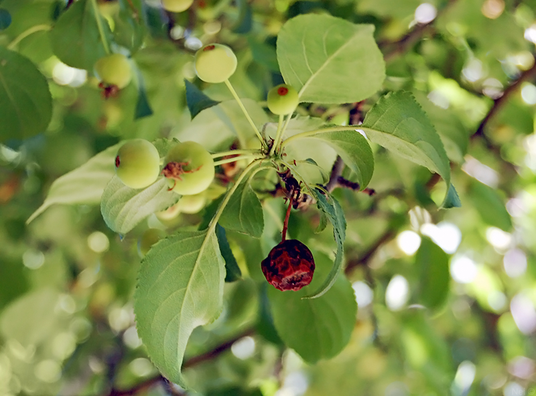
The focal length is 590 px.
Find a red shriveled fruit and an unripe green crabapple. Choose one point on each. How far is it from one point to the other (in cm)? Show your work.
Red shriveled fruit: at (289, 266), depth ≈ 18.7 cm
Unripe green crabapple: at (188, 168), depth ≈ 18.2 cm
Gap across the image ≈ 4.4 cm
Depth gap = 18.7 - 18.2 = 0.5 cm
Straight-line distance = sqrt(gap across the image^2 + depth gap^2) = sqrt(4.4^2 + 0.5^2) = 4.4 cm
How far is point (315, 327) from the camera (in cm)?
24.9
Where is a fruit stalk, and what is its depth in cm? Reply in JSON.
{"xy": [244, 110], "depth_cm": 20.0}
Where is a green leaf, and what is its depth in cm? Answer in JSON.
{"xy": [178, 296], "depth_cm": 19.1}
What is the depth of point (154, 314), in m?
0.19
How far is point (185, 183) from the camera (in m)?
0.18
